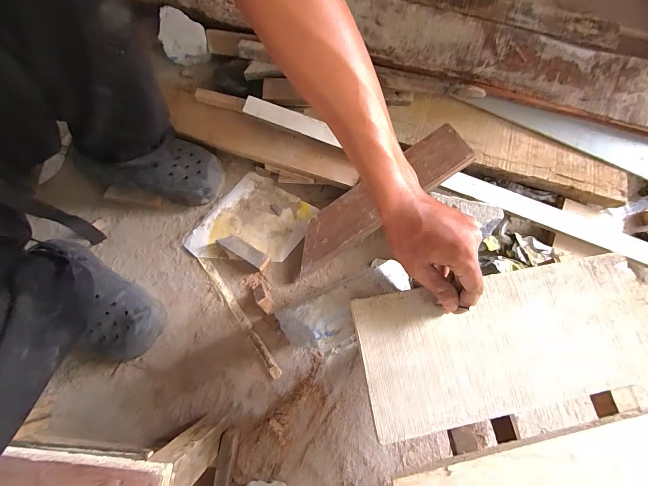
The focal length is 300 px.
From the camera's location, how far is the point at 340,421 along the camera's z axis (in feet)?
1.650

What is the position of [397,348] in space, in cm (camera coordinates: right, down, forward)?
(7.9, 11.3, 32.6)

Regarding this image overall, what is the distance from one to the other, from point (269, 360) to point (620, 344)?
475 mm

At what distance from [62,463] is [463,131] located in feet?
2.445

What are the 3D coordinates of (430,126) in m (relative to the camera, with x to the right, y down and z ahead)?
(0.206, -0.226, 0.590)

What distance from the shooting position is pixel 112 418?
1.640 feet

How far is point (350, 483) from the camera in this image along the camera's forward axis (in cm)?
47.9

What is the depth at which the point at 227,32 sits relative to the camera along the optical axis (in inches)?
25.17

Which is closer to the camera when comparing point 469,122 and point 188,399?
point 188,399

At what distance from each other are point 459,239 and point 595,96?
55.1 cm

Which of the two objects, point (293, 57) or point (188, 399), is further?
point (188, 399)

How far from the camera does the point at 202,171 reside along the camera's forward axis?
55.2 centimetres

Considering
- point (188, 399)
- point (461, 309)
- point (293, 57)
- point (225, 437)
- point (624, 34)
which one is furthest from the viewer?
point (624, 34)

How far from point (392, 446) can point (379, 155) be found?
0.471 metres

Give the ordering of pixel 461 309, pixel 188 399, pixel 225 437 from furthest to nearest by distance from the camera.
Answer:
pixel 188 399, pixel 225 437, pixel 461 309

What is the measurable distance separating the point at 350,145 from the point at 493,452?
339 millimetres

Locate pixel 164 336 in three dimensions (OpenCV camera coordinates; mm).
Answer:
(-285, 167, 544)

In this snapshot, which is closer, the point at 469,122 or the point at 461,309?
the point at 461,309

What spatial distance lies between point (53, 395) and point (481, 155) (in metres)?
0.869

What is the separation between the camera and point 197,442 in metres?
0.378

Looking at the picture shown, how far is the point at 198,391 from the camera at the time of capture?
1.720 feet

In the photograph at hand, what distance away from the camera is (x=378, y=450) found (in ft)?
1.613

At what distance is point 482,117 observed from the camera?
0.604m
